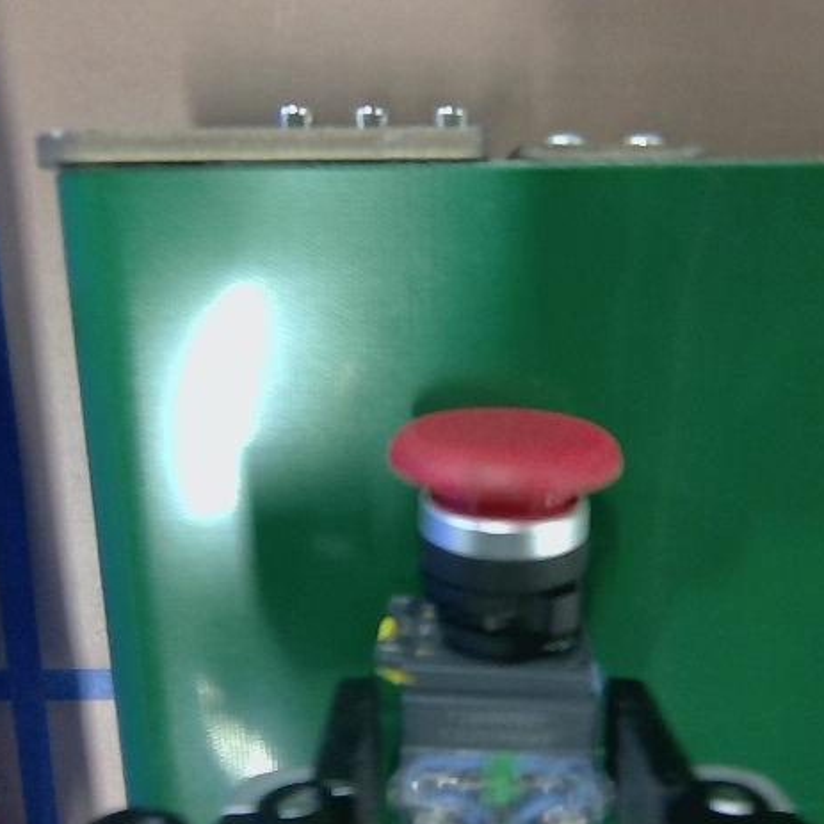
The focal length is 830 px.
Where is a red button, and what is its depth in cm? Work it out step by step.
Pixel: (488, 461)
Opposite edges: (390, 463), (622, 463)
Size in the image = 622 - 390 = 232 px
Real size ≈ 4.3 cm
Distance from the camera = focal length · real size / size in the image = 830 · 4.3 / 232 = 15.4 cm
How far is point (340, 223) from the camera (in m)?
0.150
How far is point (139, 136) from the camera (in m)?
0.143
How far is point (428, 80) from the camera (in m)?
0.209
